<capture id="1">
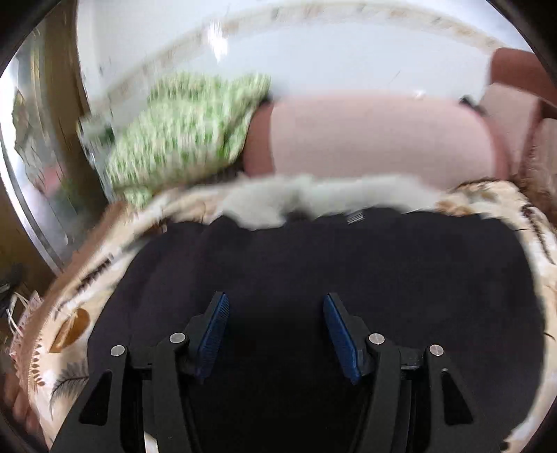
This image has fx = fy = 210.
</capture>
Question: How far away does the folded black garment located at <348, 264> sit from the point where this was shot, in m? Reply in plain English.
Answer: I'd say 0.141 m.

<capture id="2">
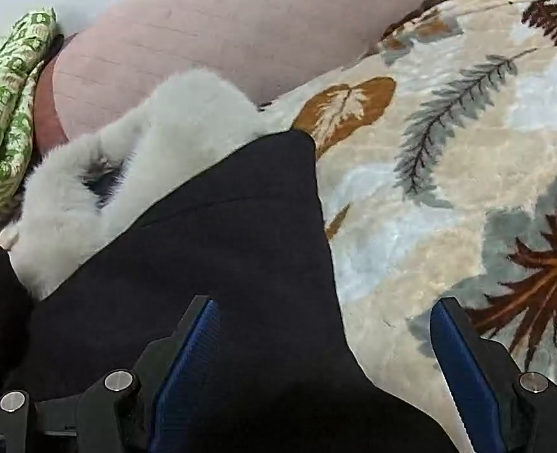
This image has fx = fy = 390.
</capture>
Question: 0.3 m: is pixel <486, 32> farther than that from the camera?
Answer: Yes

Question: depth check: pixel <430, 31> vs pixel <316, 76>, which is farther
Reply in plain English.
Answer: Pixel <316, 76>.

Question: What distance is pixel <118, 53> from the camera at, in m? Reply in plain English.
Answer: The depth is 0.505 m.

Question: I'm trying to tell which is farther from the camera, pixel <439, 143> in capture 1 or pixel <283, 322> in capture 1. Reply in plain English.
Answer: Probably pixel <439, 143> in capture 1.

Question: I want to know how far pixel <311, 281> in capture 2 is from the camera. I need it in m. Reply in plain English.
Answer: It's 0.231 m away.

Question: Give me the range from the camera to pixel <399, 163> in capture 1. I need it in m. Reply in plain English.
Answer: 0.406 m or so.

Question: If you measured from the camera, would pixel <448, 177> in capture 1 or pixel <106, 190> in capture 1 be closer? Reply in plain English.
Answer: Pretty sure it's pixel <448, 177> in capture 1.

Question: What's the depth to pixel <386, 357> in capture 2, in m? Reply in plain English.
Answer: Roughly 0.210 m from the viewpoint.

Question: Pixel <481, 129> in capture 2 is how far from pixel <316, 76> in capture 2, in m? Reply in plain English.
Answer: ~0.286 m

